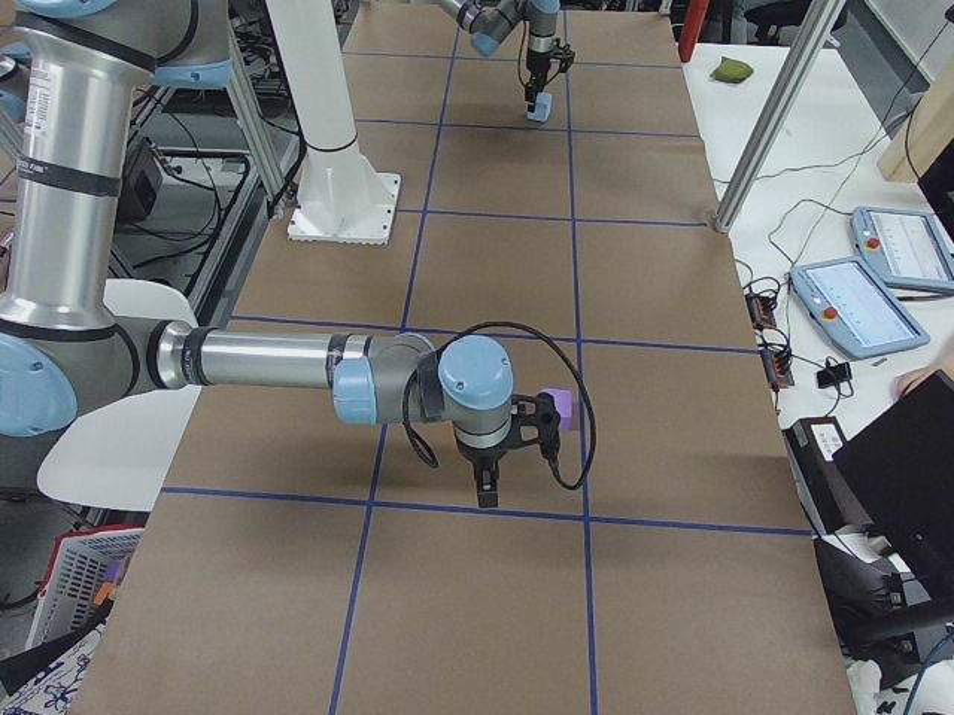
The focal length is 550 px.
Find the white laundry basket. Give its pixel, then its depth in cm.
(85, 566), 165.7 cm
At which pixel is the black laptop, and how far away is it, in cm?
(899, 468), 86.8 cm
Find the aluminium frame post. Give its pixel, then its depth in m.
(817, 26), 1.017 m
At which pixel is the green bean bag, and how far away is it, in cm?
(732, 70), 203.6 cm
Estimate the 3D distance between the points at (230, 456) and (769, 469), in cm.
104.2
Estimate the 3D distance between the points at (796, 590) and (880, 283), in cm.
92.4
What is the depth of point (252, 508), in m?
1.013
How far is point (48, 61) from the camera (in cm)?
52.2
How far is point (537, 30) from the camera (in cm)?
150.9
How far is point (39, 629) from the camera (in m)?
1.475
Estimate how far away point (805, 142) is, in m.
1.845
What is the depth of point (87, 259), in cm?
58.7
